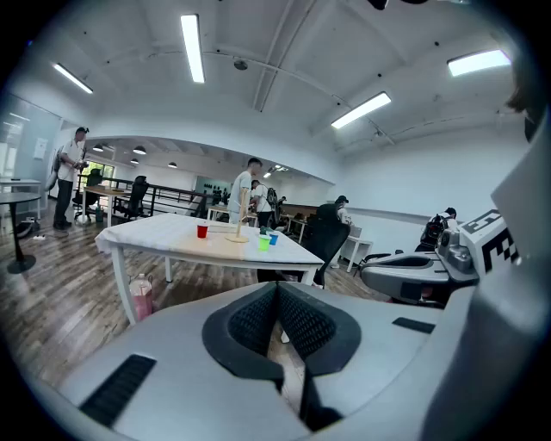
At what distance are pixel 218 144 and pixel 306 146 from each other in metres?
2.482

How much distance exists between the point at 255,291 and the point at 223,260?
1.993 ft

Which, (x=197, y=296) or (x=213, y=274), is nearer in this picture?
(x=197, y=296)

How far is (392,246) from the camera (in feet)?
7.877

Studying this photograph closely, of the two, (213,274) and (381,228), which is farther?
(381,228)

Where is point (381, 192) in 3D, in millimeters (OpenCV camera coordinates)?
(2709, -669, 2719)

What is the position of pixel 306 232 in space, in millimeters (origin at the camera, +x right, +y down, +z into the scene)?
(1122, 469, 4540)

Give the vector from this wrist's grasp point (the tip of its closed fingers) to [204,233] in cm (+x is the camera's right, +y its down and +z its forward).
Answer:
(-44.9, 4.1, 65.3)

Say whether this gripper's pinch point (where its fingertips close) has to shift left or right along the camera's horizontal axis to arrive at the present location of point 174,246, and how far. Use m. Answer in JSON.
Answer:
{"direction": "left", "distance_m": 0.501}

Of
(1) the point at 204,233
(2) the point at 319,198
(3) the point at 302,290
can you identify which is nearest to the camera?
(3) the point at 302,290

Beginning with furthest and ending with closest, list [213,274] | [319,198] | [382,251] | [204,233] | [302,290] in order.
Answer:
[319,198] > [382,251] > [213,274] > [204,233] > [302,290]

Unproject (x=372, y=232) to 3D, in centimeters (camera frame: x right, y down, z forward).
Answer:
(255.3, 34.5, 293.2)

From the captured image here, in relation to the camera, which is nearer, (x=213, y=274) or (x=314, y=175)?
(x=213, y=274)

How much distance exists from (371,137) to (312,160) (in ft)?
5.846

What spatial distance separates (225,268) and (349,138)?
4.483m

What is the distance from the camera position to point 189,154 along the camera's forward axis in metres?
4.294

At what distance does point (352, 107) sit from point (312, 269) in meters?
3.050

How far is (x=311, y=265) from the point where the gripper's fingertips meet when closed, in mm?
735

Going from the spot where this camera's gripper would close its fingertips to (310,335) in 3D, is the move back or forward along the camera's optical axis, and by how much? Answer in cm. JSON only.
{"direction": "back", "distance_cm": 4.8}

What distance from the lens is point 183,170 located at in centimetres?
436.1

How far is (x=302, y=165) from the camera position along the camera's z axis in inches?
142.45

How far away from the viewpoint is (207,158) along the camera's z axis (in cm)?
459.7

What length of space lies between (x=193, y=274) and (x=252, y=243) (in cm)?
119.4

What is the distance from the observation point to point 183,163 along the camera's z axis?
4.302 metres

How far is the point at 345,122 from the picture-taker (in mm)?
2151

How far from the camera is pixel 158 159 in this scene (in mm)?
3874

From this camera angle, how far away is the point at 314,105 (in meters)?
2.527
